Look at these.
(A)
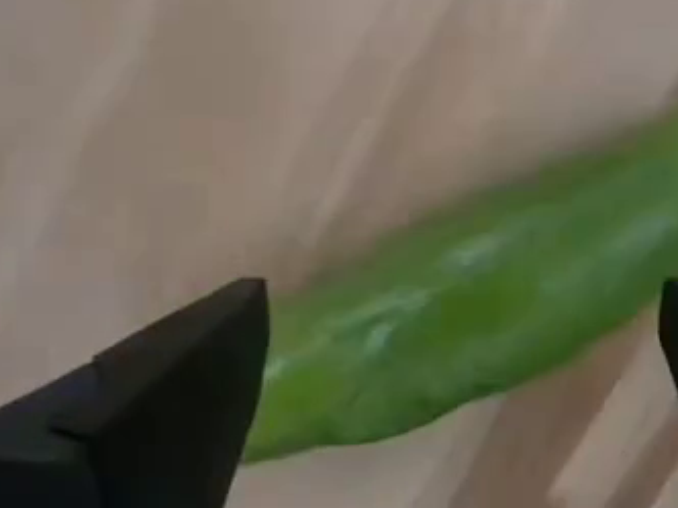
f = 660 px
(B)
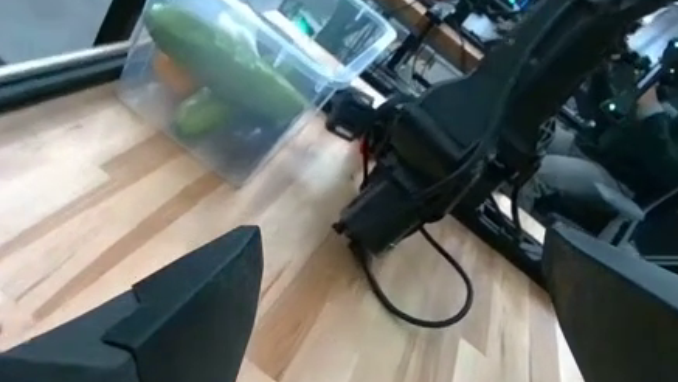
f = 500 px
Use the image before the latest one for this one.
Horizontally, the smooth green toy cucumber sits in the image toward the right.
